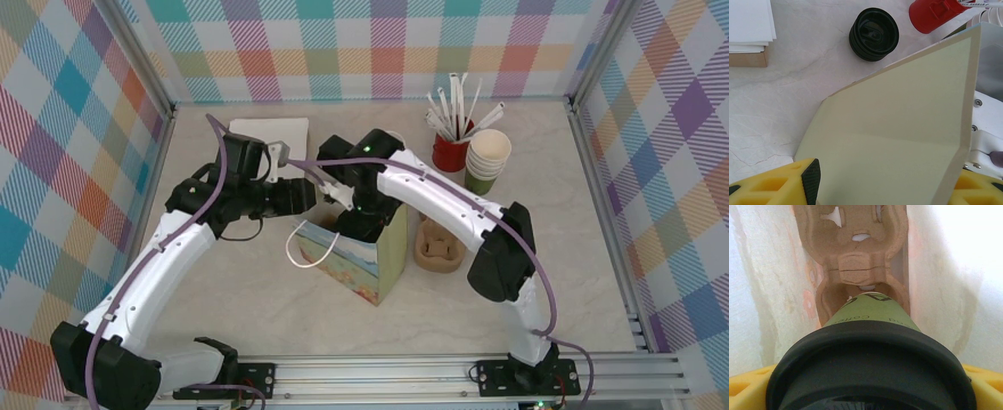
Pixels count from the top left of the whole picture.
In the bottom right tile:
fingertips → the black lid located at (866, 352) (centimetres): 3.8
